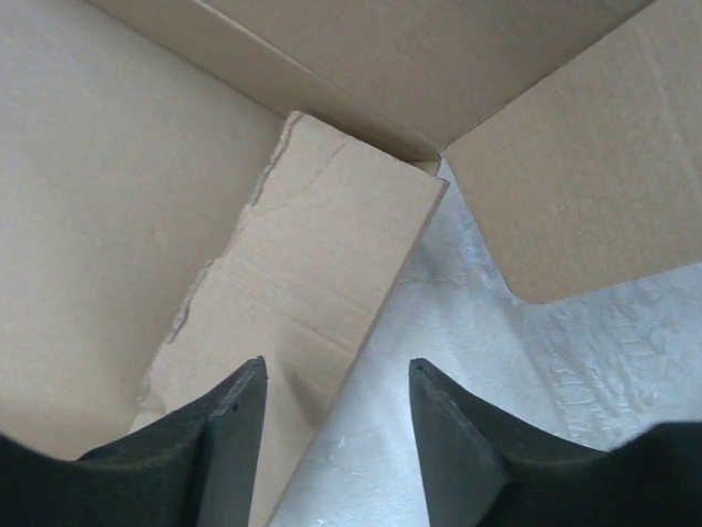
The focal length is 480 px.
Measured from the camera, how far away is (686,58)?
0.10 meters

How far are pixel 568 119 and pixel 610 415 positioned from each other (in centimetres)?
14.5

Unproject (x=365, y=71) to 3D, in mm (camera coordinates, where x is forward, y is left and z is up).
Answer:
(137, -4, 55)

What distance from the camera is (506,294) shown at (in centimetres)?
21.1

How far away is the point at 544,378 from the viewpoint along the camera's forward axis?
20.9cm

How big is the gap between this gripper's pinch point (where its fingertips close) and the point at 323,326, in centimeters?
1.7

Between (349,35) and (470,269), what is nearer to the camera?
(349,35)

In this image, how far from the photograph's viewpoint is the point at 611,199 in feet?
0.38

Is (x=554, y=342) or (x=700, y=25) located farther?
(x=554, y=342)

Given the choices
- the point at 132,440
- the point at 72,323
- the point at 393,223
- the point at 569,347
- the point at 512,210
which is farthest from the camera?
the point at 569,347

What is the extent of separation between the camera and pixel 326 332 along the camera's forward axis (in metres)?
0.16

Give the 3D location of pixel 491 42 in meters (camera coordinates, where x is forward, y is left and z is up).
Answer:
(0.119, -0.035, 0.055)

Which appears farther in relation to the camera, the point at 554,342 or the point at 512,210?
the point at 554,342

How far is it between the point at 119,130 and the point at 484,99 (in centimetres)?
13.3

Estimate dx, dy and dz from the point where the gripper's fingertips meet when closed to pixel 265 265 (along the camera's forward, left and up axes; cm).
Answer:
(1.8, 2.6, 2.8)

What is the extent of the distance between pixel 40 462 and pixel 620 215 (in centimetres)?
12.2

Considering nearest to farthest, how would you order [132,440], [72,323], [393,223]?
[132,440] → [393,223] → [72,323]

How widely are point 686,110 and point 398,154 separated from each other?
8.3cm

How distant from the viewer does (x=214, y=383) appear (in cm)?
16.7

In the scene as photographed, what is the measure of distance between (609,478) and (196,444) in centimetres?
6.2

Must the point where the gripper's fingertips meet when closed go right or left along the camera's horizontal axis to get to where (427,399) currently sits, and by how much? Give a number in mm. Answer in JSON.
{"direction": "right", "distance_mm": 24}

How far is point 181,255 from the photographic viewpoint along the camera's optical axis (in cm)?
19.3

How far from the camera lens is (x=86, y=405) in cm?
19.5

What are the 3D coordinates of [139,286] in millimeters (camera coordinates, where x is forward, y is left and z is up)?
(191, 86, -9)

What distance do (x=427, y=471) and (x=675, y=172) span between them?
0.307ft

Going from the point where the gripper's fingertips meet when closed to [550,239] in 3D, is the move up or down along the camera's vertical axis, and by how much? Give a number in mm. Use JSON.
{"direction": "up", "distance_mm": 35}

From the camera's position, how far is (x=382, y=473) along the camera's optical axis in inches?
8.53
